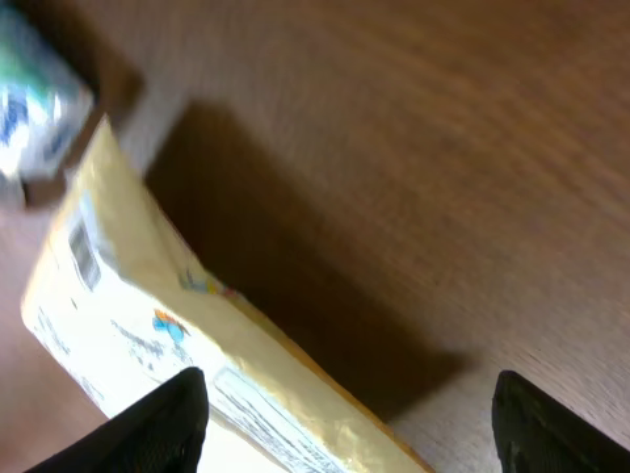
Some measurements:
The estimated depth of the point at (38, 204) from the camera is 0.247 m.
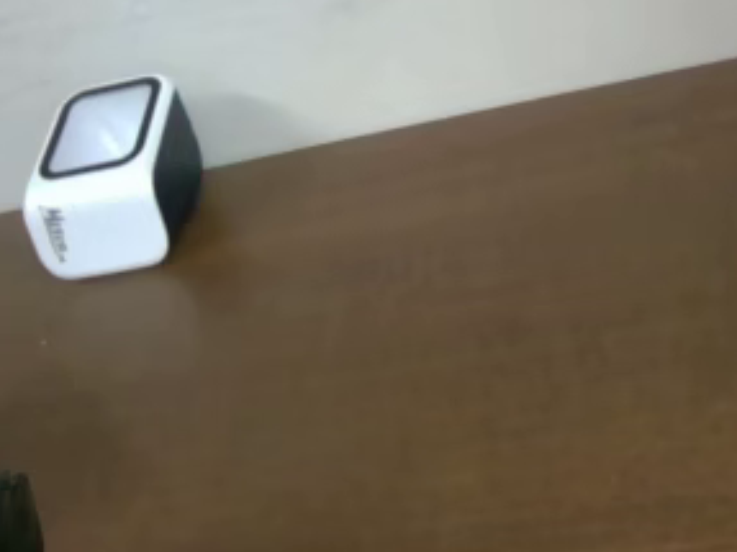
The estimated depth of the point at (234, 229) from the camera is 0.559 m.
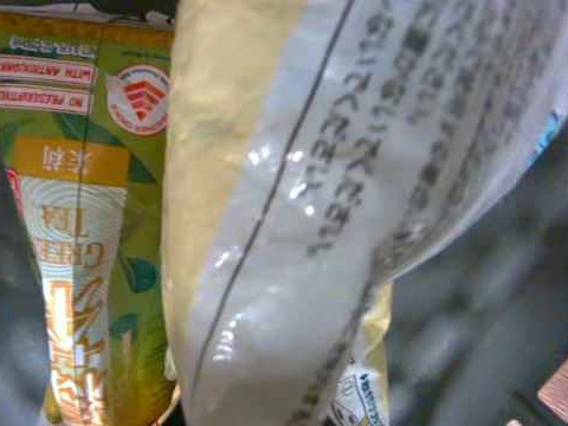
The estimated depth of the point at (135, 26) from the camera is 0.083 m.
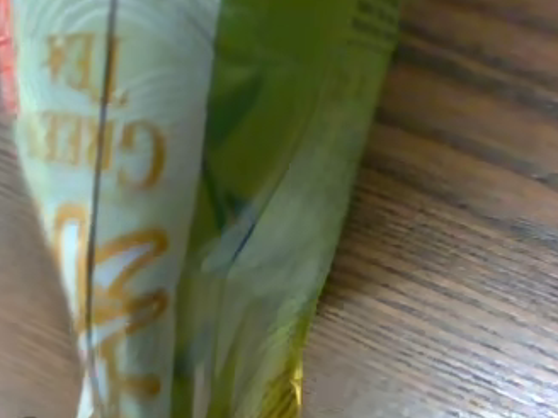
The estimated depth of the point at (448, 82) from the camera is 0.101 m.
